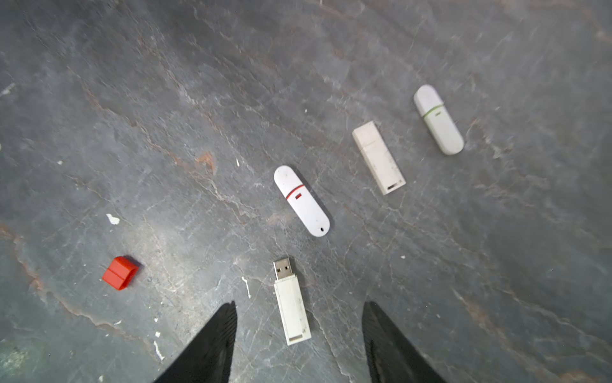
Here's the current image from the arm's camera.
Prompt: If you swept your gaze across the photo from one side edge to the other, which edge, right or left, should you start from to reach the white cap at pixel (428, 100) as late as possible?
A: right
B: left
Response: B

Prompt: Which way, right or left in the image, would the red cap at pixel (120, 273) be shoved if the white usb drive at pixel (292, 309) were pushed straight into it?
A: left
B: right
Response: A

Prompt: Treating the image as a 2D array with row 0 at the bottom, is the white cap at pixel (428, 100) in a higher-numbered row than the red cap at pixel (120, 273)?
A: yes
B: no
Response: A

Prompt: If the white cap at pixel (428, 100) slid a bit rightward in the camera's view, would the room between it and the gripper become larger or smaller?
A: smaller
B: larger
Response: B

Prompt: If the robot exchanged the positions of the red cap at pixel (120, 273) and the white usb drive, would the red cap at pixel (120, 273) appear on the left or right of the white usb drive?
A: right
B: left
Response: A

